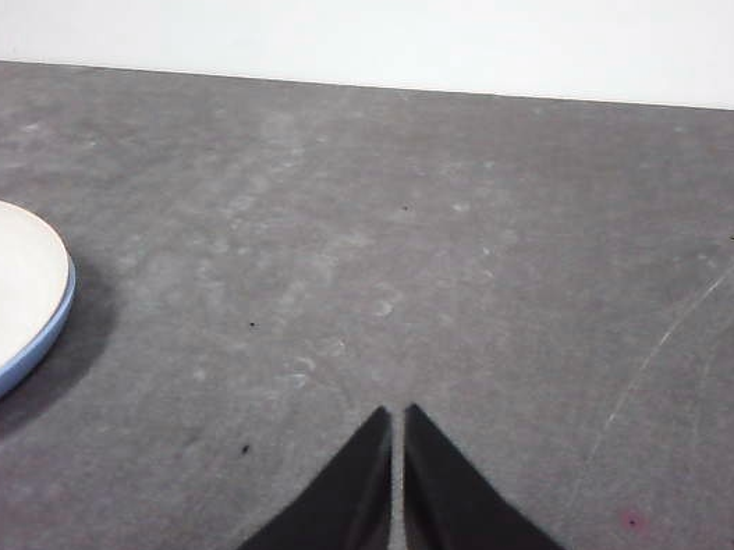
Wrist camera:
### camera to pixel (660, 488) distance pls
24.9 centimetres

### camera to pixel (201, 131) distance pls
58.6 centimetres

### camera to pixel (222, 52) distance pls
71.3 centimetres

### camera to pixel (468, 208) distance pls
45.5 centimetres

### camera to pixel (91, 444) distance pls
27.2 centimetres

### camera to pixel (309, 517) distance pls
8.2 centimetres

